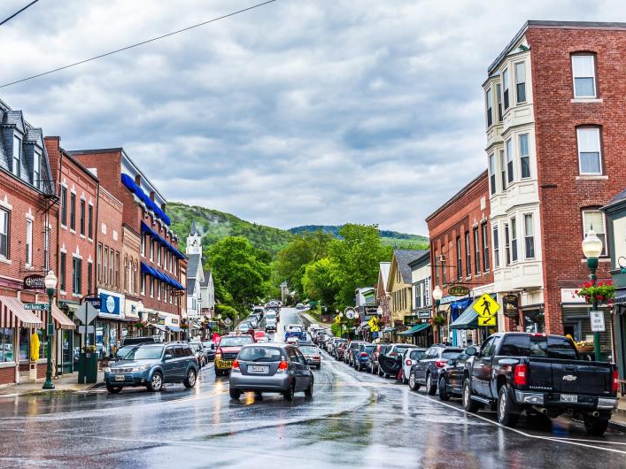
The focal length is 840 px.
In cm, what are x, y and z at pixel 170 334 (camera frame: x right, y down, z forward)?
(-1266, 892, 7470)

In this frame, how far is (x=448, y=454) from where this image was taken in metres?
12.6

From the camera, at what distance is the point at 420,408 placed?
21660 millimetres

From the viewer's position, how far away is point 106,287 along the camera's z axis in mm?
48749

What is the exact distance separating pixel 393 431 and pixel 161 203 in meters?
65.1

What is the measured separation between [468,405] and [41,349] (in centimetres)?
2233

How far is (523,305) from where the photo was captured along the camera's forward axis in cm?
3618

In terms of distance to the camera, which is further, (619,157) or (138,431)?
(619,157)

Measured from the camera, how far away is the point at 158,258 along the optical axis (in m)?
69.6

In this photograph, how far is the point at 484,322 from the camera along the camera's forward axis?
29595 millimetres

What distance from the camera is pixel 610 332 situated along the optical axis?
105ft

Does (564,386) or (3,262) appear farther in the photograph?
(3,262)

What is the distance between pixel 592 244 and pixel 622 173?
47.4 feet

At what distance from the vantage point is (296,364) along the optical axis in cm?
2463

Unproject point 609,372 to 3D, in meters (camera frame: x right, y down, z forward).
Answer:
(5.72, 2.67, 16.19)

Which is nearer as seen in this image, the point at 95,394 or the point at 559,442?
the point at 559,442

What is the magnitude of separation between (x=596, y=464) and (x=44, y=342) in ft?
97.8

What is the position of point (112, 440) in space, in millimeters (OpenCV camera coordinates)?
(-3307, 3385, 13892)

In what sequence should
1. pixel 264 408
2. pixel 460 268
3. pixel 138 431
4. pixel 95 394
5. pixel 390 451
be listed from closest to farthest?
pixel 390 451 < pixel 138 431 < pixel 264 408 < pixel 95 394 < pixel 460 268

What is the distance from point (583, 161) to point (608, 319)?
24.1ft

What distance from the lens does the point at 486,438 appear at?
14.9m

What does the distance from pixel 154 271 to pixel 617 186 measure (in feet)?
123

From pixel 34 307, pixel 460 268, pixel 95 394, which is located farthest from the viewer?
pixel 460 268
